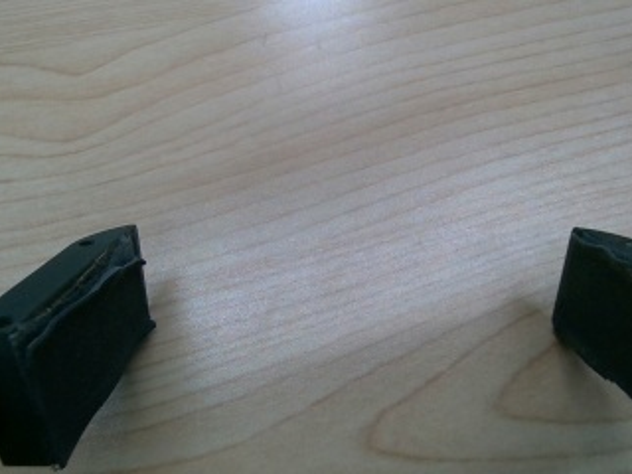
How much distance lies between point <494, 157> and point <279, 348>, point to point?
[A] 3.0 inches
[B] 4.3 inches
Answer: A
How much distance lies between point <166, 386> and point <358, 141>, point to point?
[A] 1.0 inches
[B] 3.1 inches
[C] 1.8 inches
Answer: B
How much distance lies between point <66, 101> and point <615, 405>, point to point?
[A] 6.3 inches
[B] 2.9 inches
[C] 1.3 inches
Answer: A
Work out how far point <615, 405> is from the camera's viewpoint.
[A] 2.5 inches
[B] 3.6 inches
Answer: B
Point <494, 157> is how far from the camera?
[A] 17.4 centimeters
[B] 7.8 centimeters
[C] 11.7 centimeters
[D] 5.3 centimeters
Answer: C
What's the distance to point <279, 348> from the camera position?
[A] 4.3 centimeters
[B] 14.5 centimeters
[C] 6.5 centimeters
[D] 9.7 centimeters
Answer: D
